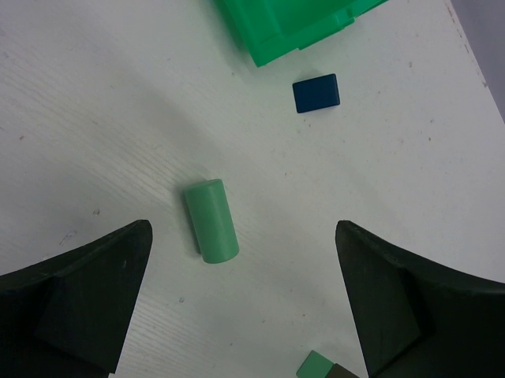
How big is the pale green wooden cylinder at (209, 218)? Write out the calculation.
Real size ≈ 6.1 cm
Endpoints: (200, 182), (220, 262)
Size in the image = √((220 − 200)² + (262 − 182)²) = 82 px
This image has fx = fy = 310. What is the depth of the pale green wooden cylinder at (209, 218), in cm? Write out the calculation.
Distance from the camera = focal length × real size ÷ size in the image = 310 × 6.1 ÷ 82 = 23.1 cm
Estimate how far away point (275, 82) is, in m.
0.282
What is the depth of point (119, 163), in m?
0.209
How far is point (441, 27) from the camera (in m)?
0.451
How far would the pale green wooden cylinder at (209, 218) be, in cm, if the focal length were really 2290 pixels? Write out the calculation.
Distance from the camera = focal length × real size ÷ size in the image = 2290 × 6.1 ÷ 82 = 170.4 cm
